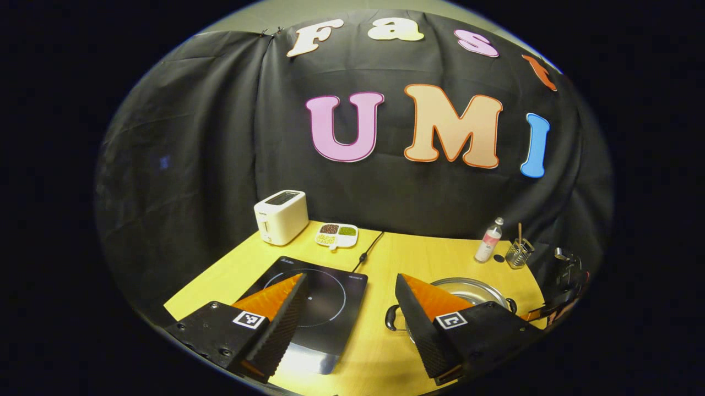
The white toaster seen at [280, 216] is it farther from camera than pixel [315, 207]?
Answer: nope
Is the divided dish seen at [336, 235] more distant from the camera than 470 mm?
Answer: yep
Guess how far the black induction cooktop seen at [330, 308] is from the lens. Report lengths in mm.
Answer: 306 mm
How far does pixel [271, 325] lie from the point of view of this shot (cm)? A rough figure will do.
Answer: 6 cm
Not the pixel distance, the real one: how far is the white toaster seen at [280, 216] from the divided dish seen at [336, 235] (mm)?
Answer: 220 mm
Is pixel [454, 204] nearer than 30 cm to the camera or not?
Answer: nope
